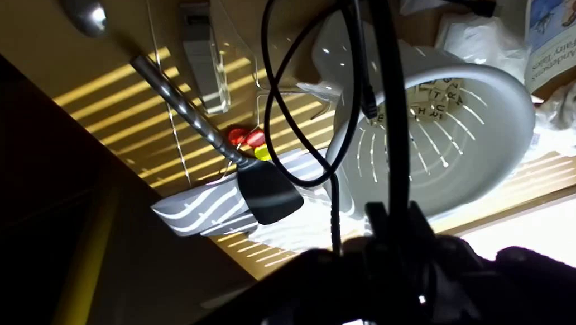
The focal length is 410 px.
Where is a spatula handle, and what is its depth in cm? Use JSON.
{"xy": [157, 79], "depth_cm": 51.4}
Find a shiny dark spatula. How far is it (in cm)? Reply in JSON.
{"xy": [274, 199], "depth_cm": 68.8}
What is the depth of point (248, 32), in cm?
51.2
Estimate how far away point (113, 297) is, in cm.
114.9
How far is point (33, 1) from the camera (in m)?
0.45
